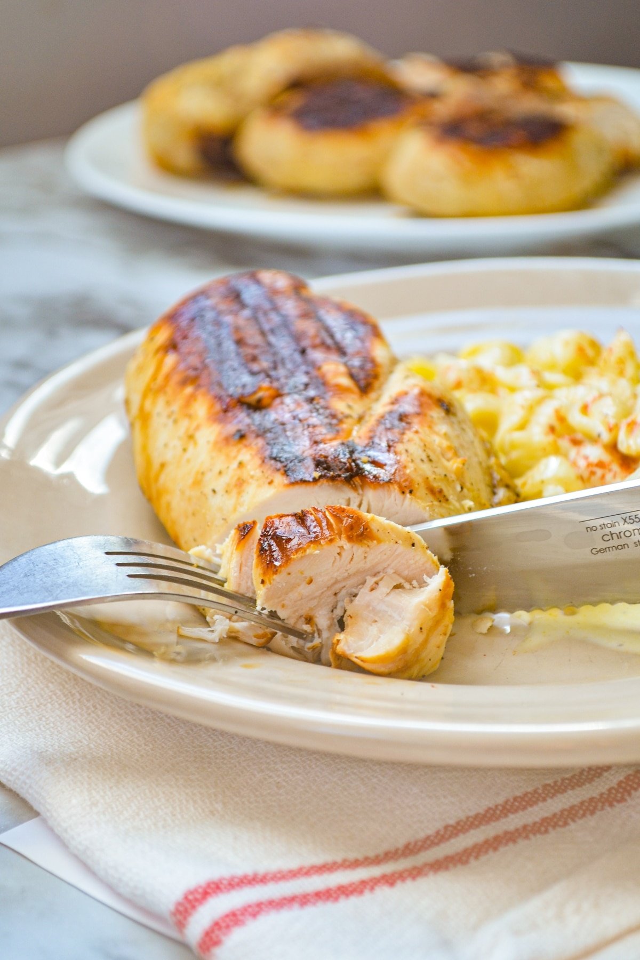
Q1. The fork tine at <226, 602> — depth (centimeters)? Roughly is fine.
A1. About 41 cm.

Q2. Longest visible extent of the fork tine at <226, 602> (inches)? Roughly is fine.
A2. Looks like 2 in.

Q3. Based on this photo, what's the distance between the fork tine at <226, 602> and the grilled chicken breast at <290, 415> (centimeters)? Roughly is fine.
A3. Just about 7 cm.

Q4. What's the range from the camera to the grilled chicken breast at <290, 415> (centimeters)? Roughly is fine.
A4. Close to 45 cm.

